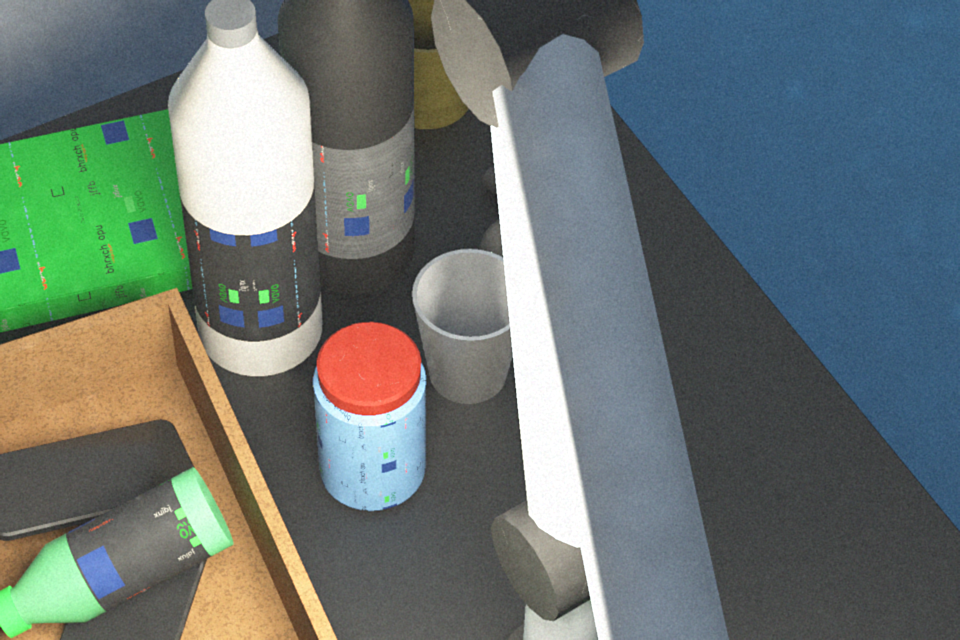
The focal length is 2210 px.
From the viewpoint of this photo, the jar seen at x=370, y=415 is 1.4 meters away.
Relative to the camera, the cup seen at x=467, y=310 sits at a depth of 1.5 meters.
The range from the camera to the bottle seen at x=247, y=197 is 1.4 meters.
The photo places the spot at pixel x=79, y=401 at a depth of 1.5 meters.
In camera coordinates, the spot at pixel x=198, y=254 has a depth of 1.5 meters.
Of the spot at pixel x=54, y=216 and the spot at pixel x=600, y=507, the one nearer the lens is the spot at pixel x=600, y=507.
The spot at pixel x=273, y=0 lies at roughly 2.0 meters from the camera.
